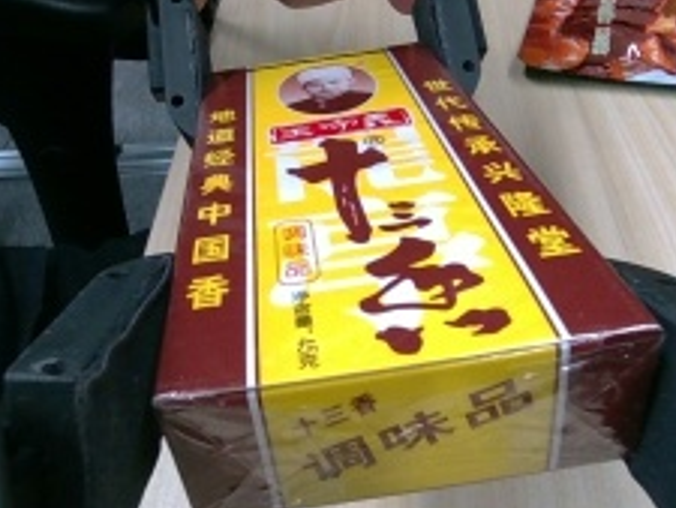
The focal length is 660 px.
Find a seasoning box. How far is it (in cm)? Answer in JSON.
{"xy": [413, 341], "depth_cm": 7.4}
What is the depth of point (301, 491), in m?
0.083
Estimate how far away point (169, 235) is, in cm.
27.1
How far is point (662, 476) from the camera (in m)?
0.077
